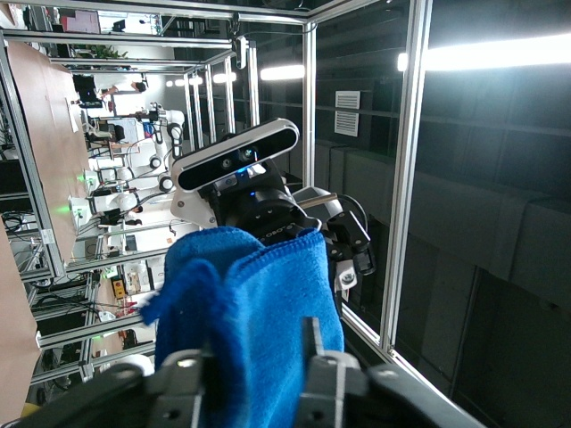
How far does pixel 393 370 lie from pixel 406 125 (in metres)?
0.981

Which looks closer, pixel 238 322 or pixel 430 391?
pixel 430 391

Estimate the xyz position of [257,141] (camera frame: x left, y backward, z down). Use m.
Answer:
(0.024, -0.272, -0.060)

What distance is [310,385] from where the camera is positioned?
101 millimetres

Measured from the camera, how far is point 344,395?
10.0 centimetres

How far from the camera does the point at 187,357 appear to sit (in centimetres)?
12.3

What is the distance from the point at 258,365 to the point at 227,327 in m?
0.030

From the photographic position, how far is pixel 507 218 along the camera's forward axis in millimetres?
2347

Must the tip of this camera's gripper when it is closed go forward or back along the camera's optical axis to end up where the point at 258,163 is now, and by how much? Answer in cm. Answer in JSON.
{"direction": "forward", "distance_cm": 11.6}

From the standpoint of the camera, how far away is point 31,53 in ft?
7.006

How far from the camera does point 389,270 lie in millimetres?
1175

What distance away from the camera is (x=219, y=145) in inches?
10.63

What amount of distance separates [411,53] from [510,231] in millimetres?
1917

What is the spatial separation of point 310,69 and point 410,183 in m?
0.744

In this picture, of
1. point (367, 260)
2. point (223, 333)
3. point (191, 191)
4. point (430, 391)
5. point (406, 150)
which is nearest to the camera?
point (430, 391)

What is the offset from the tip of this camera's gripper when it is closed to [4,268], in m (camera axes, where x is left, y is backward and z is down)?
(0.919, -0.956, 0.105)

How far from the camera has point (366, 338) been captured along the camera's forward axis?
1310 millimetres

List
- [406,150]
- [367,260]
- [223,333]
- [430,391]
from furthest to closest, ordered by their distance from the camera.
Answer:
1. [406,150]
2. [367,260]
3. [223,333]
4. [430,391]

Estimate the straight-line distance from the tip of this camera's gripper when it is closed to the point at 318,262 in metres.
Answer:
0.048

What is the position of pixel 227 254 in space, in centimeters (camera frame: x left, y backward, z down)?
(2.7, -15.5, 1.6)

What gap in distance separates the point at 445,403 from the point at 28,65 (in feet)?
8.637

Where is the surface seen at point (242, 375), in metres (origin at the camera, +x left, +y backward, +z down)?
(0.016, -0.120, 0.055)

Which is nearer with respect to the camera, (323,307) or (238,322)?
(238,322)

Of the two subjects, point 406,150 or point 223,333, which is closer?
point 223,333

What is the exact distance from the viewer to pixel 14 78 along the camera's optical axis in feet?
5.496

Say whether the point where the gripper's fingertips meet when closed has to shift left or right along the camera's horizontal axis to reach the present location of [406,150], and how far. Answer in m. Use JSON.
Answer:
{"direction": "right", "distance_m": 0.357}
